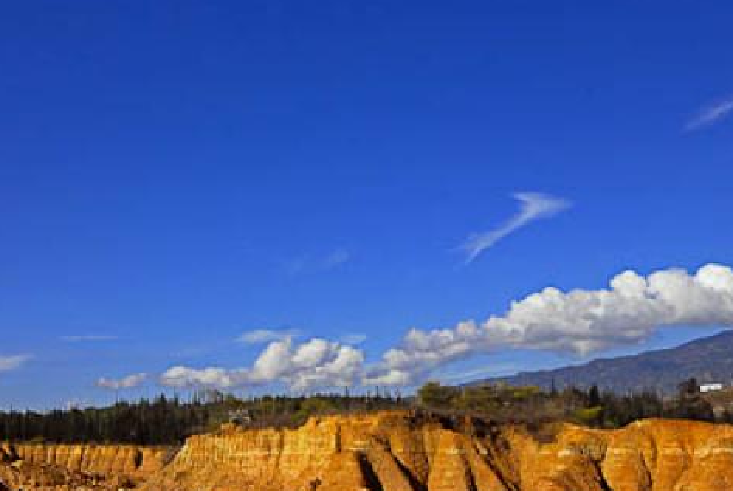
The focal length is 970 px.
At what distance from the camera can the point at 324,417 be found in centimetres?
7146

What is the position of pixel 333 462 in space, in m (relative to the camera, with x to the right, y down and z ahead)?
(-2.12, 14.00, 62.09)

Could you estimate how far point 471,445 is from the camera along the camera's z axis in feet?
211

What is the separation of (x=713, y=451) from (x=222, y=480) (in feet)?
111

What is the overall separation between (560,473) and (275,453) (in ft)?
70.2

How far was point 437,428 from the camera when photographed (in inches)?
2596

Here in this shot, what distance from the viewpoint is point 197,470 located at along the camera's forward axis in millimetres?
75428

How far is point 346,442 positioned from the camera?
213 ft

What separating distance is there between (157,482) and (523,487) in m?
29.5

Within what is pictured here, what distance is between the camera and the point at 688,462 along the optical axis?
2347 inches

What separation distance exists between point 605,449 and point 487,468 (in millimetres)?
7482

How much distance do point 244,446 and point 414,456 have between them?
15.0 meters

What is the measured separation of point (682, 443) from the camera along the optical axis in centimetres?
6077

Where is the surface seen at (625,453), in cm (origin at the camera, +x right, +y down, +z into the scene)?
(1587, 1287, 6097)

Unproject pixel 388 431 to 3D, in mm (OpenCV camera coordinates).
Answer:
(1410, 12539, 65109)

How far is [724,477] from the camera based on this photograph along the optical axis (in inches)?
2222

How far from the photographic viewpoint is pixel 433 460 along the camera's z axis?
64.0 m

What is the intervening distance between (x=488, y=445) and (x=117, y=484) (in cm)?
3026
